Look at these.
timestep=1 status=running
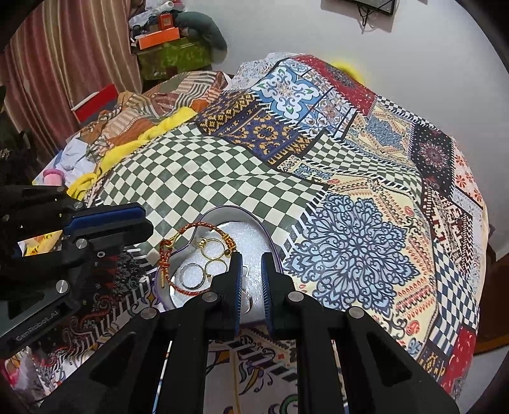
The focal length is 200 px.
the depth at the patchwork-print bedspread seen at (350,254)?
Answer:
15.8 cm, roughly.
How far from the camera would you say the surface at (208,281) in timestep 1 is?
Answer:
The camera is 14.3 cm from the surface at (208,281) in timestep 1.
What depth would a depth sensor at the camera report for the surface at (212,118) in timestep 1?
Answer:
It's 29.4 cm away.
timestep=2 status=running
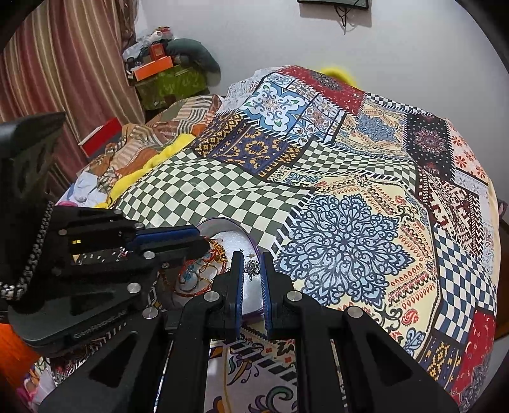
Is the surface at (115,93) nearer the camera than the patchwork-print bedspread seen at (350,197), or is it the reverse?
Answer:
The patchwork-print bedspread seen at (350,197) is nearer the lens.
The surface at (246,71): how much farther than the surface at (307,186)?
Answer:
Close to 94.3 cm.
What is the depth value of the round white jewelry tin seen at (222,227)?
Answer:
Its depth is about 19.0 cm.
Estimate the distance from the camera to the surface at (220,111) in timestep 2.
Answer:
Around 44.8 cm.
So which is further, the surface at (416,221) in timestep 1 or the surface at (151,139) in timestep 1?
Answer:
I think the surface at (151,139) in timestep 1.
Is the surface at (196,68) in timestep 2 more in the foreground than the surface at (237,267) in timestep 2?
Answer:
nope
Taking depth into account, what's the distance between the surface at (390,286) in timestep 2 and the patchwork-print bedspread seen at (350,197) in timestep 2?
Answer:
11.4 cm or so.
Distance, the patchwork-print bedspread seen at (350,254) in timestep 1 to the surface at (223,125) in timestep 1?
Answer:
They're about 27.0 cm apart.
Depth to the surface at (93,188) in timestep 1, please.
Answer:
I'd say 25.7 cm.
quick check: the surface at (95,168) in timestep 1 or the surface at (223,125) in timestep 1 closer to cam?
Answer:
Pretty sure it's the surface at (223,125) in timestep 1.
